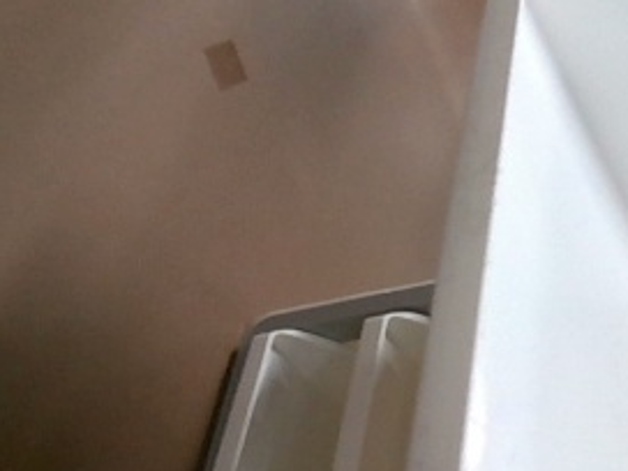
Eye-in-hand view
Query: I need the depth offset of the spot at pixel [329, 169] relative to the spot at pixel [178, 435], please.
Result: 6.1 inches behind.
Query: I need the depth offset of the spot at pixel [287, 100] relative to the spot at pixel [188, 453], please.
Result: 5.0 inches behind.
Query: I need the depth offset of the spot at pixel [132, 70] relative to the spot at pixel [79, 444], please.
Result: 2.7 inches behind.
